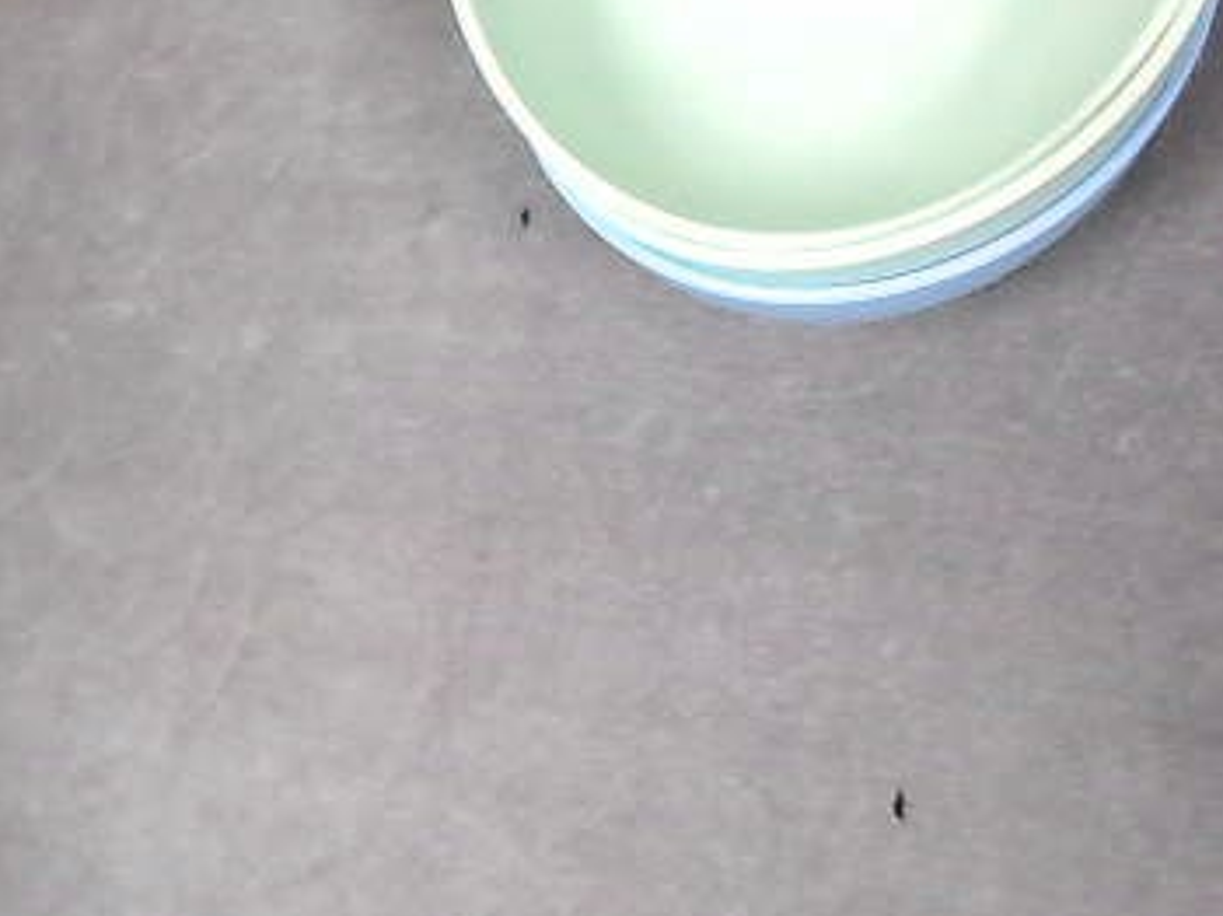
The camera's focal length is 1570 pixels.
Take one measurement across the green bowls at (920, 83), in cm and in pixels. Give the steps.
Physical span ≈ 12.5 cm
Edge pixels: (483, 83), (1189, 83)
Span in the image = 1189 − 483 = 706 px
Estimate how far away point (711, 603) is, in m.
0.352
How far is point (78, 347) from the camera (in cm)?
41.6
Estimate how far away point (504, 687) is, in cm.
36.4
